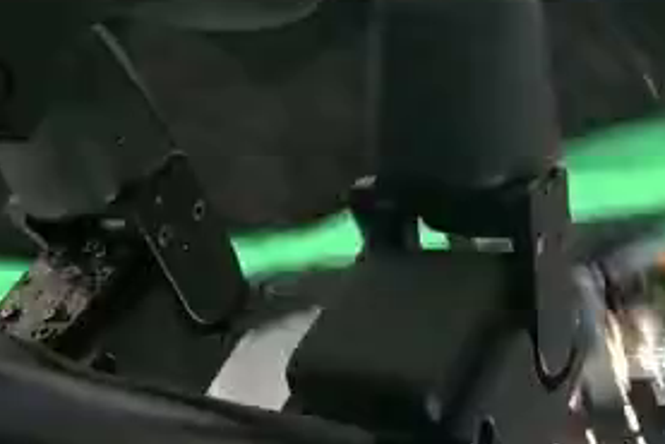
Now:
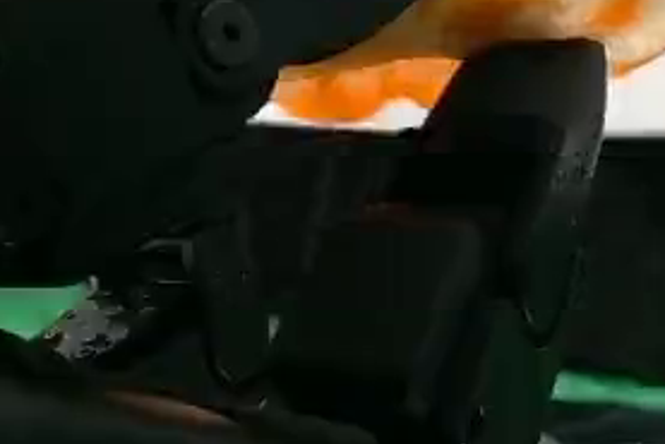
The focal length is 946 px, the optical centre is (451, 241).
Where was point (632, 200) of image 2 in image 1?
[225, 62]
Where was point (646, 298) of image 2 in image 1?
[261, 152]
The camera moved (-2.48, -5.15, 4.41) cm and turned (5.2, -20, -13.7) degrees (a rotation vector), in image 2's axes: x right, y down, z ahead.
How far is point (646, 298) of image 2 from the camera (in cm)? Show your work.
Same point in image 1: (261, 152)
Lens distortion: small
With the camera's turn undone = (261, 152) rotated by (-5.2, 20, 13.7) degrees = (608, 236)
Shift in y = 236 - 298 = -62 px
Pixels from centre = 236 - 241 = -5 px
Depth = (focal length × move down - pixels from centre × move ahead) / shift = (946 × (-5.15) - (-5) × 4.41) / (-62) = (-4871.9 - (-22.05)) / (-62) = -4849.85 / (-62) = 78.2 cm
